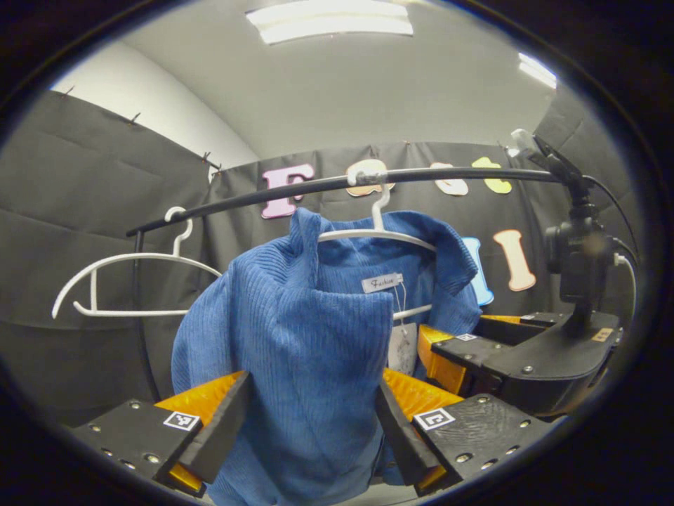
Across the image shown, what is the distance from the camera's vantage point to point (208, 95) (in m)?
1.486

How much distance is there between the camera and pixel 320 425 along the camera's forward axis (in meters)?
0.099

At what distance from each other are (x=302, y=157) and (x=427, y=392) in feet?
4.238

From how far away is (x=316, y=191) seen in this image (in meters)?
0.283

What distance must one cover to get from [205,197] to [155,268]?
0.618 m

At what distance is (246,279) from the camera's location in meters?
0.138

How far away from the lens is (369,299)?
0.102 metres

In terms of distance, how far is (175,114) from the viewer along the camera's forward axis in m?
1.169

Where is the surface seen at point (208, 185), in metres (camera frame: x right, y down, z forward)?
(-0.796, -0.496, 1.188)

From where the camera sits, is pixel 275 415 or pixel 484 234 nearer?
pixel 275 415

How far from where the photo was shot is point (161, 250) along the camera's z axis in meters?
0.787

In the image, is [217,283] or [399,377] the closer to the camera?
[399,377]

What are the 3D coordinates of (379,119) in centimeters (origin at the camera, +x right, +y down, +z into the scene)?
(53.7, -167.0, 207.2)

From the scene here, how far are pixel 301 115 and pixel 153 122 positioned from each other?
5.180 ft

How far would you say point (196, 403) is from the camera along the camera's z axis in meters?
0.071

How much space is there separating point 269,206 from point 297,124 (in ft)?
5.977

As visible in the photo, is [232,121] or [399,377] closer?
[399,377]
